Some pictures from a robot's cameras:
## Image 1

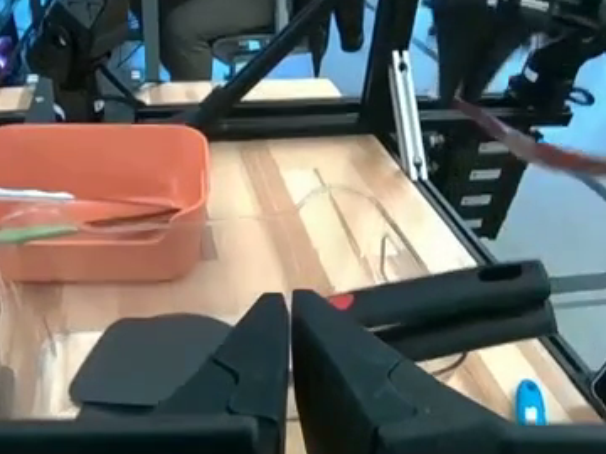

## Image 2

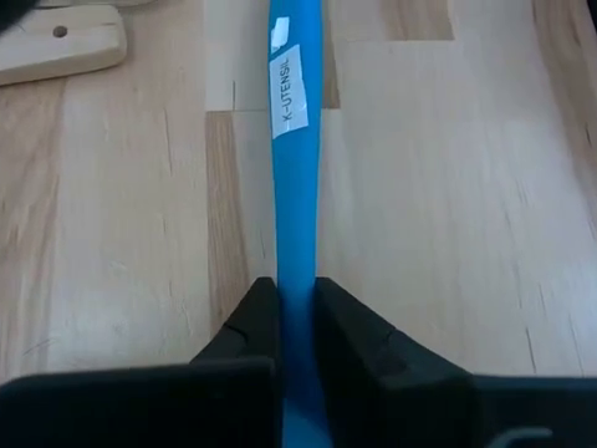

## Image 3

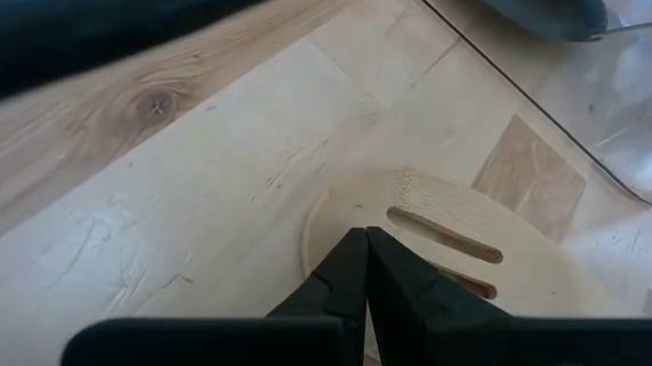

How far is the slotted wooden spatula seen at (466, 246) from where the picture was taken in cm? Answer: 11.8
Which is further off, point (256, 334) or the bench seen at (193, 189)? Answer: bench seen at (193, 189)
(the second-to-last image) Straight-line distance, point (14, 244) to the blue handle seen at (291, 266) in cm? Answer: 6.8
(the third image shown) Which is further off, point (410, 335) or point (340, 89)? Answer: point (340, 89)
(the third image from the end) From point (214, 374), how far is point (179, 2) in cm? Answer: 211.6
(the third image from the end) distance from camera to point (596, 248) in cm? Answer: 200.9
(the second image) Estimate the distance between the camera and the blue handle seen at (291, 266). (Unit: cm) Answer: 9.3
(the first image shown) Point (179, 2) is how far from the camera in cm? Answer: 195.6
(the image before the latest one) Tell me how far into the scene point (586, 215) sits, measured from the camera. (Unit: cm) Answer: 11.3
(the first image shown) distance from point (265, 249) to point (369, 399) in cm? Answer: 43.1
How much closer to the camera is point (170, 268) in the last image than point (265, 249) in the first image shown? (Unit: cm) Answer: 40.9
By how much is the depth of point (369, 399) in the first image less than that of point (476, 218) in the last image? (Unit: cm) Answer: 5.5
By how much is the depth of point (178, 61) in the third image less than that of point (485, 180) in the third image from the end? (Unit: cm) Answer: 67.7
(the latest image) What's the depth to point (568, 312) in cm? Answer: 11.8
